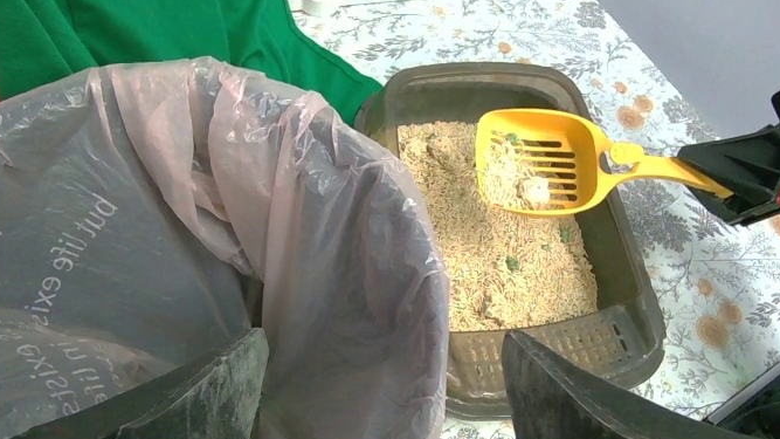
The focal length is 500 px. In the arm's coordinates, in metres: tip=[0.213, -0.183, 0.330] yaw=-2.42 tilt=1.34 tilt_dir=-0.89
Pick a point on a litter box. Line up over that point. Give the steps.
Litter box: at (607, 340)
Going straight down, the gripper lands at: (351, 402)
Offset right in the image ≈ 0.240 m
Offset up in the image ≈ 0.098 m
Image right, in the arm's axes = (cos(yaw), sin(yaw)) = (cos(-2.42), sin(-2.42)) = (-0.751, -0.661)
Image up, in the arm's axes = (-sin(yaw), cos(yaw)) = (0.661, -0.751)
Move = offset right × image right + offset up × image up = 0.240 × (-0.751, -0.661) + 0.098 × (0.661, -0.751) = (-0.115, -0.232) m
Goal = tip + move = (0.213, -0.183) + (-0.115, -0.232) = (0.098, -0.415) m
Distance to move = √((-0.115)² + (-0.232)²) = 0.259 m
Lined up before moving (within 0.02 m)? 0.259 ≥ 0.02, so no
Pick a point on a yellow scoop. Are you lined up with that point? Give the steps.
Yellow scoop: at (543, 143)
Going straight down, the gripper lands at: (351, 402)
Offset right in the image ≈ 0.175 m
Offset up in the image ≈ 0.263 m
Image right, in the arm's axes = (cos(yaw), sin(yaw)) = (cos(-2.42), sin(-2.42)) = (-0.751, -0.661)
Image up, in the arm's axes = (-sin(yaw), cos(yaw)) = (0.661, -0.751)
Move = offset right × image right + offset up × image up = 0.175 × (-0.751, -0.661) + 0.263 × (0.661, -0.751) = (0.042, -0.313) m
Goal = tip + move = (0.213, -0.183) + (0.042, -0.313) = (0.255, -0.496) m
Distance to move = √(0.042² + (-0.313)²) = 0.316 m
Lined up (within 0.02 m)? 0.316 ≥ 0.02, so no
